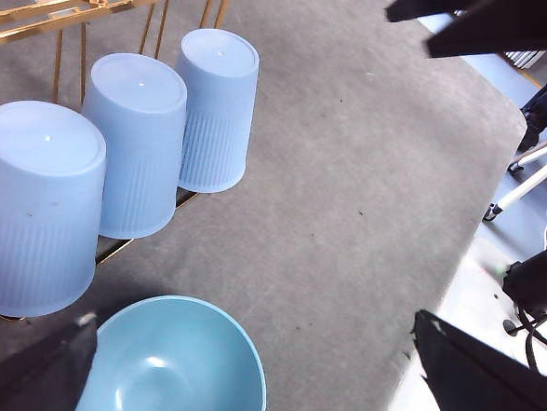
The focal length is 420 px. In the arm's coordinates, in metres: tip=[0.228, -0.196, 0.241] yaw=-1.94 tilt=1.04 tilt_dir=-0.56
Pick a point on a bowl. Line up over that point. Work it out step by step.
Bowl: at (171, 374)
Going straight down, the gripper lands: below the picture
Error right in the picture ≈ 0.002 m
Error up in the picture ≈ 0.050 m
Picture right, in the arm's axes = (cos(yaw), sin(yaw)) = (cos(-1.94), sin(-1.94)) = (-0.361, -0.933)
Picture up, in the arm's axes = (-sin(yaw), cos(yaw)) = (0.933, -0.361)
Move = error right * picture right + error up * picture up = 0.002 * (-0.361, -0.933) + 0.050 * (0.933, -0.361) = (0.046, -0.020) m
Goal = tip + move = (0.228, -0.196) + (0.046, -0.020) = (0.274, -0.216) m
Distance to move = sqrt(0.046^2 + (-0.020)^2) = 0.050 m
Already lined up (within 0.02 m)? 0.050 >= 0.02, so no
